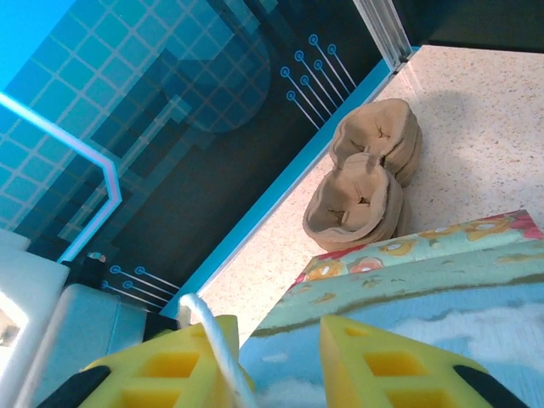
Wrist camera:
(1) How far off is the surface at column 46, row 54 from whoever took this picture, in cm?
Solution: 42.3cm.
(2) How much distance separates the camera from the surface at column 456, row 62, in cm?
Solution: 51.6cm.
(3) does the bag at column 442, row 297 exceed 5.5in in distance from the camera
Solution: Yes.
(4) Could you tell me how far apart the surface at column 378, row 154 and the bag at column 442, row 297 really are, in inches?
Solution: 10.0in.
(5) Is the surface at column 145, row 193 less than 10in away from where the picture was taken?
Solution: No.
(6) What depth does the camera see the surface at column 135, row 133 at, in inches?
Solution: 20.2in.
